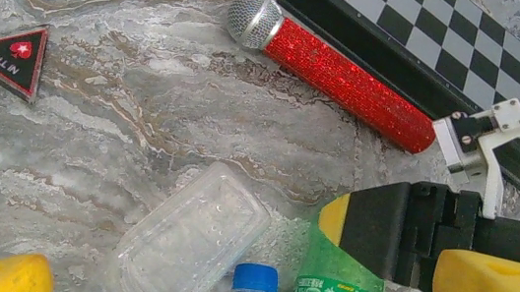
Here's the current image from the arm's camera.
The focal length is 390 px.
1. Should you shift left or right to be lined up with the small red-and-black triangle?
Left.
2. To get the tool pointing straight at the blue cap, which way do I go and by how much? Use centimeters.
Right by 0.9 cm / down by 12.5 cm.
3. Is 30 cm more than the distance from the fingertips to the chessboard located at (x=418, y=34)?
Nope.
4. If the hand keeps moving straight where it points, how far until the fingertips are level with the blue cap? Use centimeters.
11.8 cm.
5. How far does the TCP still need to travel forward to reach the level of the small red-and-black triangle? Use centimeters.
20.3 cm.
